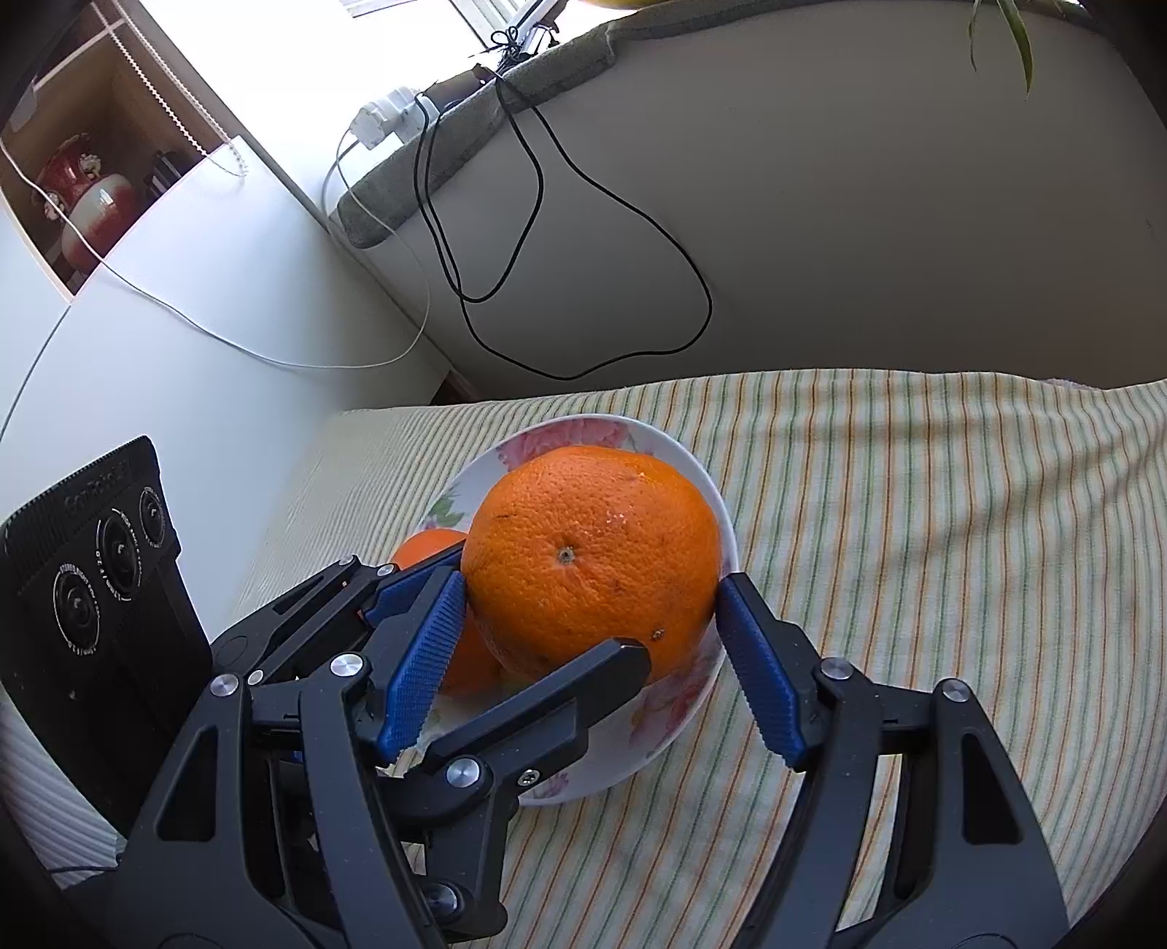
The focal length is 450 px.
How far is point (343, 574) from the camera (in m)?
0.144
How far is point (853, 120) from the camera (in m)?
0.205
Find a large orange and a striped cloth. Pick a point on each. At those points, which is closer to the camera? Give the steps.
Large orange: pixel (589, 545), depth: about 10.3 cm
Striped cloth: pixel (905, 518), depth: about 14.2 cm
Comparison: 10.3 < 14.2
Closer: large orange
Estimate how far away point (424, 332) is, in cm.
62.0
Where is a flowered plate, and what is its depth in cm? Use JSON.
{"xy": [642, 726], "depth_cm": 13.1}
